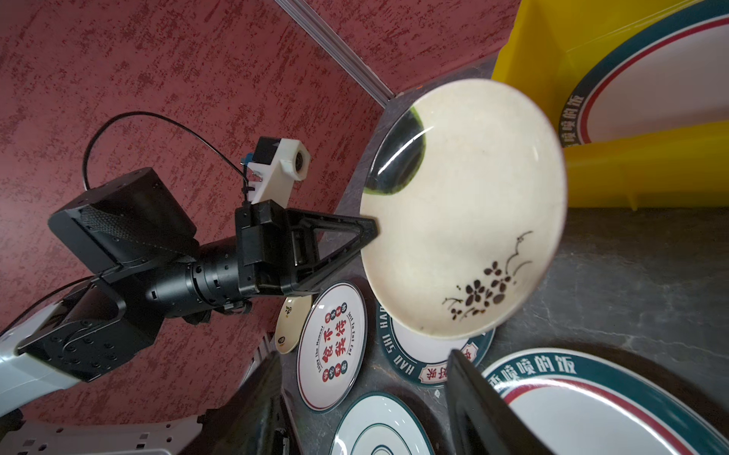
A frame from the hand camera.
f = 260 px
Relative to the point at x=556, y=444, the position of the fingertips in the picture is higher.
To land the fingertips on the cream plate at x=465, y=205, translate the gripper 0.06 m to the right, 0.03 m up and 0.08 m forward.
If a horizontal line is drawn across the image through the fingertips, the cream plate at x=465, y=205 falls above it.
